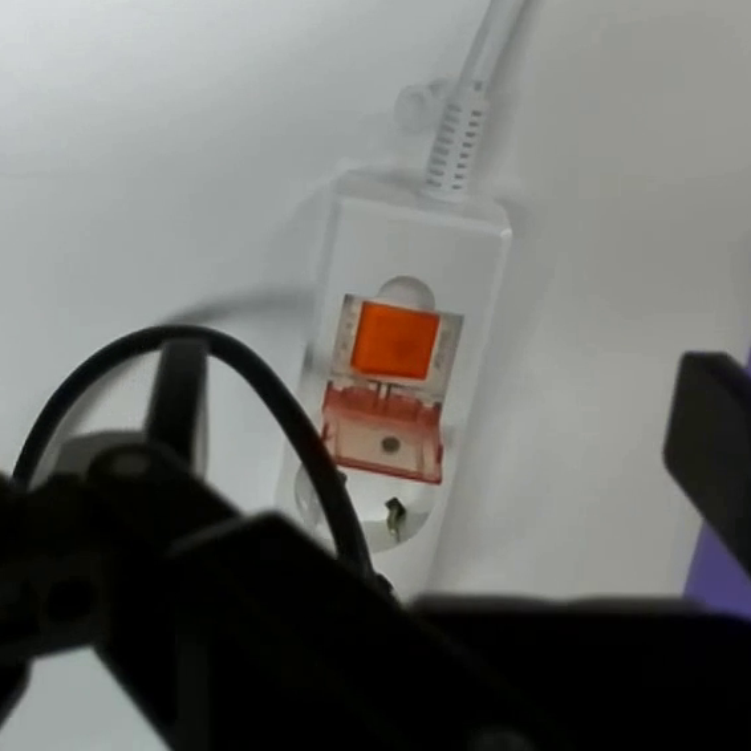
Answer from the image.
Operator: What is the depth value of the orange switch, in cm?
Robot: Approximately 26.9 cm
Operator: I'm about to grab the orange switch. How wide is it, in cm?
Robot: Approximately 2.2 cm
